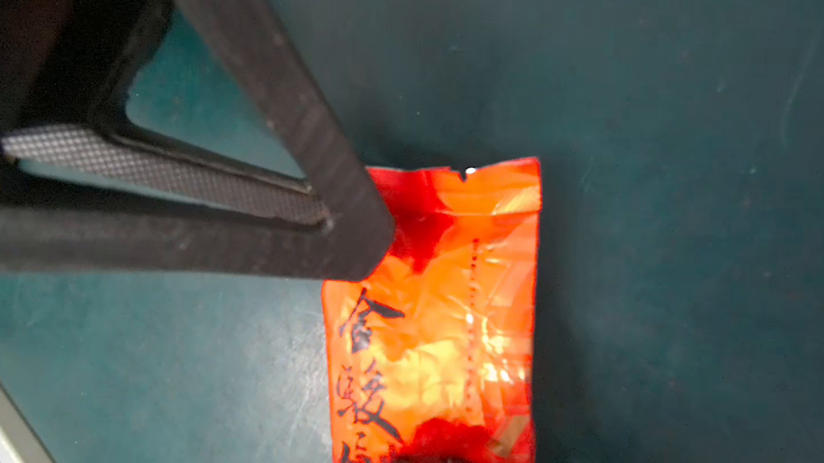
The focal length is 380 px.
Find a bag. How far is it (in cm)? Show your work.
Location: (431, 329)
Edges: (328, 372), (530, 377)
Size in pixels = √((530 − 328)² + (377 − 372)²) = 202 px
Physical size ≈ 5.1 cm
Depth = focal length × physical size / size in pixels = 380 × 5.1 / 202 = 9.6 cm
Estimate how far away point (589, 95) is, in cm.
11.4
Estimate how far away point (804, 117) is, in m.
0.097
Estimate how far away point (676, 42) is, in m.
0.108
